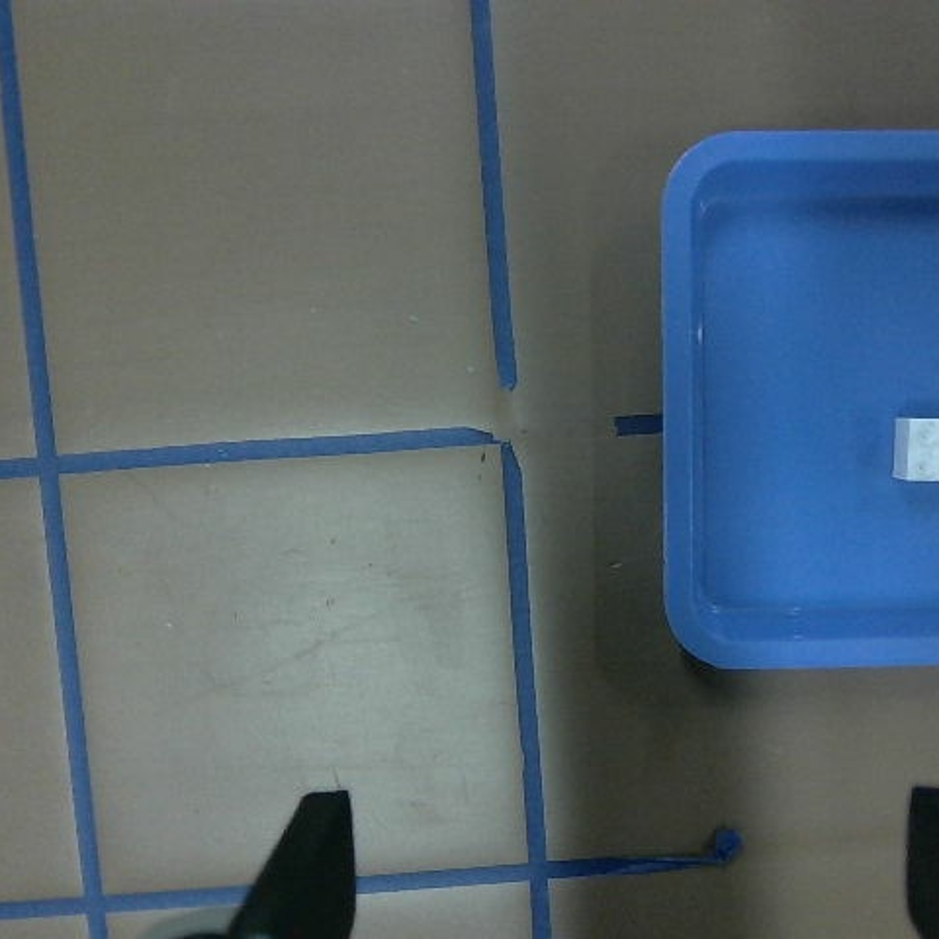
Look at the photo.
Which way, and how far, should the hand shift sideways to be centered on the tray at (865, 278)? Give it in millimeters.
Roughly 146 mm right for the tray at (865, 278).
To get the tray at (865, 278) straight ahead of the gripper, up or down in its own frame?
You'd move up.
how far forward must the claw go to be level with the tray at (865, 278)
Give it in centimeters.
33.0 cm in the pointing direction.
